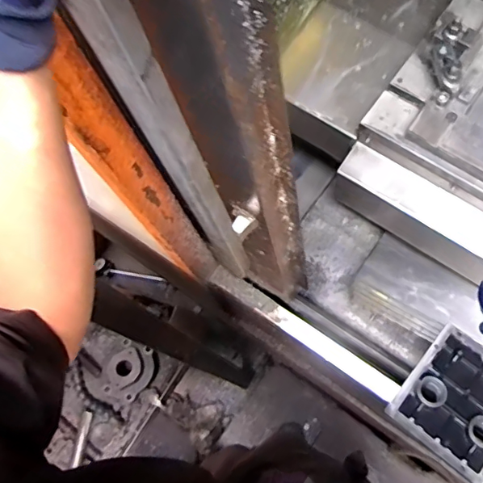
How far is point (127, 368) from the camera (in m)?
0.967
